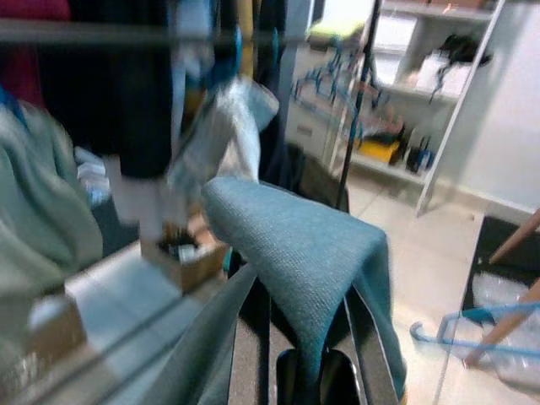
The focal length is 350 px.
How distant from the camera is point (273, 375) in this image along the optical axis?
6.3 centimetres

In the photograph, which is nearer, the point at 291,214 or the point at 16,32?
the point at 291,214

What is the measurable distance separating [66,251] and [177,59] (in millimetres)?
374

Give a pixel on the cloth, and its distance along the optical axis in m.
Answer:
[312,253], 0.078 m

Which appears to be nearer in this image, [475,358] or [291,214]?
[291,214]

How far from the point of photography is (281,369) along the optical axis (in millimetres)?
67

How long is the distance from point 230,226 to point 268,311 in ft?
0.091

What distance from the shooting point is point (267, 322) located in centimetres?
7.2

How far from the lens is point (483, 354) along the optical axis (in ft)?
3.697

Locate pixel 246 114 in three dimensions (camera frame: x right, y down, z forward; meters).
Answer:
(-0.040, -0.130, 0.520)

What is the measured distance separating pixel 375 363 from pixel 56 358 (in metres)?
1.158

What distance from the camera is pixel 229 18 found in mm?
589

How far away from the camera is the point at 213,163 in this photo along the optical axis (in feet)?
1.897

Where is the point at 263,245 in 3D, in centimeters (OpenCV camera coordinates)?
(-0.2, 1.1, 8.1)

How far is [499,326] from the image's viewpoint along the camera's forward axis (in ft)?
3.539

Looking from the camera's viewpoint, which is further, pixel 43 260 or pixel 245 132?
pixel 245 132

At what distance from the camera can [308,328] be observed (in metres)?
0.068

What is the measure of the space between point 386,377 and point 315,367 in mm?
13
